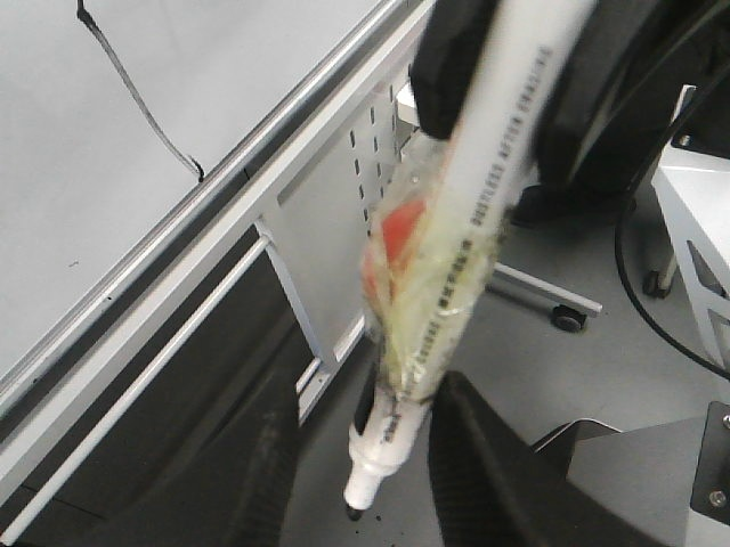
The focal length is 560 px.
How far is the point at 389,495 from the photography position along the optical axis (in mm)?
1091

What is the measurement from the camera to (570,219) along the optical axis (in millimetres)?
1404

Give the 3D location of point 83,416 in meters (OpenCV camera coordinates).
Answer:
(-0.198, 0.117, 0.399)

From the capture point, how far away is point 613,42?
0.07 m

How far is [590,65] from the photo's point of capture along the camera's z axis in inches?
2.91

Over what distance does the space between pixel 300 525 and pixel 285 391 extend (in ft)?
3.63

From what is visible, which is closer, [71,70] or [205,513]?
[205,513]

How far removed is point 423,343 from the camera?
9.0 centimetres

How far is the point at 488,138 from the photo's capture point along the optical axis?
0.08 meters

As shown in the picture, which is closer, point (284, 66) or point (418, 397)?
point (418, 397)

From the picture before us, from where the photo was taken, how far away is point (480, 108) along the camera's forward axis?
0.249ft

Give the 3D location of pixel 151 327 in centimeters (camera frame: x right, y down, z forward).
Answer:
(-15.6, 5.6, 41.1)

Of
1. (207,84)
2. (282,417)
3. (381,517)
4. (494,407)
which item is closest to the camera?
(282,417)

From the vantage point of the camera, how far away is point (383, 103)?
63.0 cm

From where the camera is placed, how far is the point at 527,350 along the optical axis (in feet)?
4.00

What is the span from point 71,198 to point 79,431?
0.604 feet

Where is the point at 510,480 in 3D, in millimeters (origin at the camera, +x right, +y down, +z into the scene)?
(19, 31, 76)

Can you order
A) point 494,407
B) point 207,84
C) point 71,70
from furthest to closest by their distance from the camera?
point 494,407 > point 207,84 > point 71,70

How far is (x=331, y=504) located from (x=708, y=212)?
887 mm

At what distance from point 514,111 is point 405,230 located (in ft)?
0.08

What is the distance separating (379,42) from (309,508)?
89.4 centimetres

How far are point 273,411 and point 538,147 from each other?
58 millimetres

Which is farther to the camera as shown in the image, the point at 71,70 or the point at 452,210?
the point at 71,70
